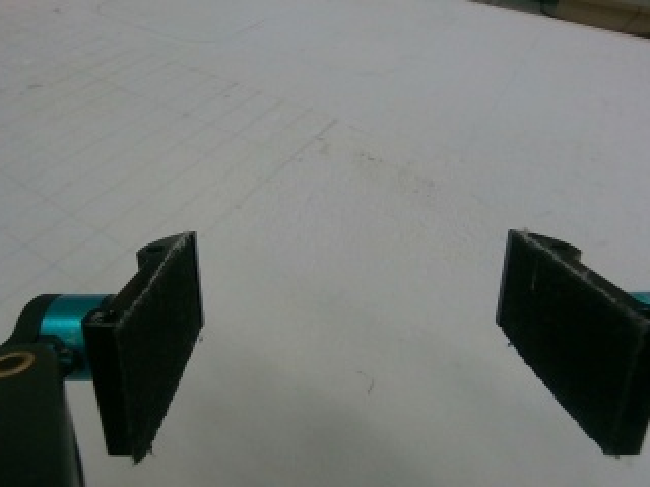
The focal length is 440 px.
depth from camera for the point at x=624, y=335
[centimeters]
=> about 6.8 centimetres
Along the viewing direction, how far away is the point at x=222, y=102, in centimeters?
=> about 27.5 centimetres
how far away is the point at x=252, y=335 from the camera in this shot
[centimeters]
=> about 16.0 centimetres
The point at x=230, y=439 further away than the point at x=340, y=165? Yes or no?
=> no
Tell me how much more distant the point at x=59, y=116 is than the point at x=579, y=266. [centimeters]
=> about 17.3 centimetres
